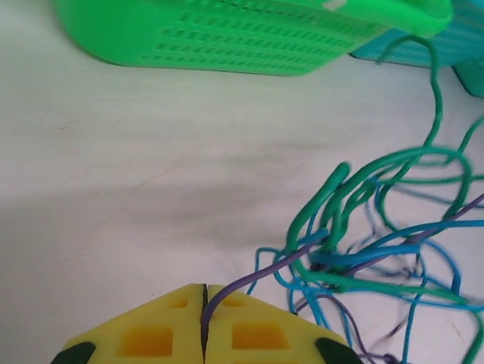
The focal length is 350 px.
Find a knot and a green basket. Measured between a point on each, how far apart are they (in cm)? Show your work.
Knot: at (390, 359), depth ≈ 20.3 cm
Green basket: at (267, 17), depth ≈ 16.0 cm
Gap across the image ≈ 19.9 cm
Depth gap = 20.3 - 16.0 = 4.3 cm
Total distance = sqrt(gap across the image^2 + depth gap^2) = sqrt(19.9^2 + 4.3^2) = 20.4 cm
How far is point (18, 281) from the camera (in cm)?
12.9
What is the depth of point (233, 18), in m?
0.155
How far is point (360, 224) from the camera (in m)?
0.241
